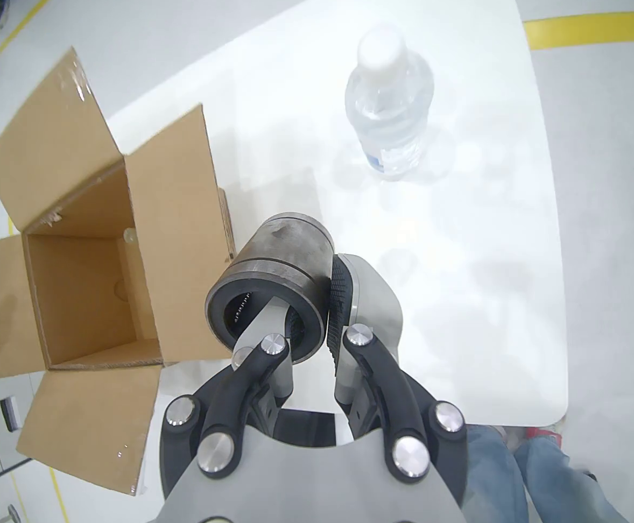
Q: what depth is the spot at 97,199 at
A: approximately 36.0 cm
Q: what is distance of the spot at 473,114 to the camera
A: approximately 29.6 cm
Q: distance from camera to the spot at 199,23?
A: approximately 121.3 cm
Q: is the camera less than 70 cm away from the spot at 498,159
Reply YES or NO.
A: YES
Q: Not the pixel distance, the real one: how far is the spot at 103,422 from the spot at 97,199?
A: approximately 28.8 cm
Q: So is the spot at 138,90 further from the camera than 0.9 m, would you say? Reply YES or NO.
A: YES
